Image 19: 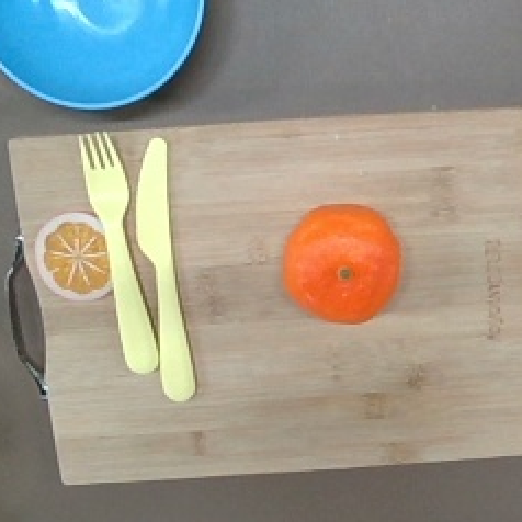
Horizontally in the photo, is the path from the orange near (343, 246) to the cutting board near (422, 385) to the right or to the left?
right
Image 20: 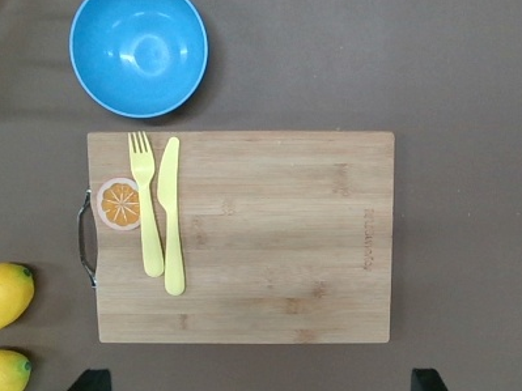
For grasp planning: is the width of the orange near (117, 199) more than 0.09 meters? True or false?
false
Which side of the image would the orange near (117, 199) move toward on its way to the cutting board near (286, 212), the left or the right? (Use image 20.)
right
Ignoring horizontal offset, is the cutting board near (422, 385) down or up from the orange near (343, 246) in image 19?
down
